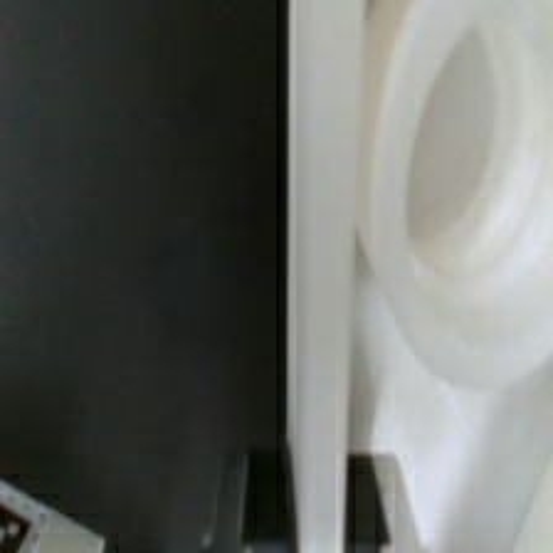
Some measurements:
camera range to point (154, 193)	4.5 inches.
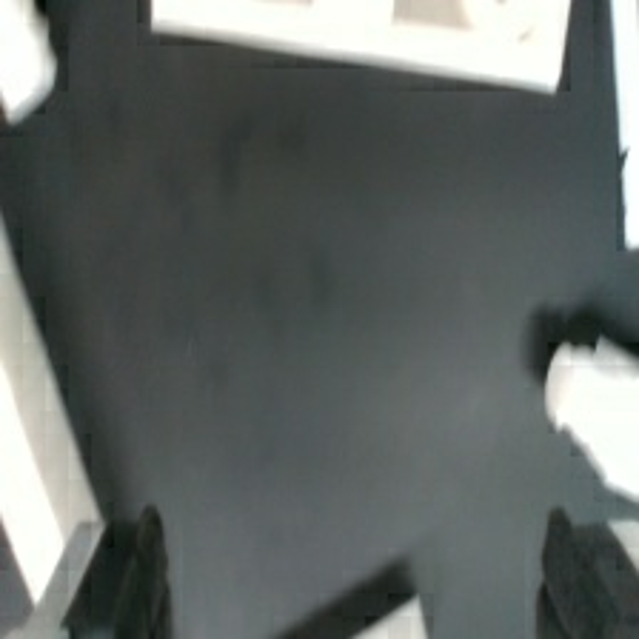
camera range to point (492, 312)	6.1 inches.
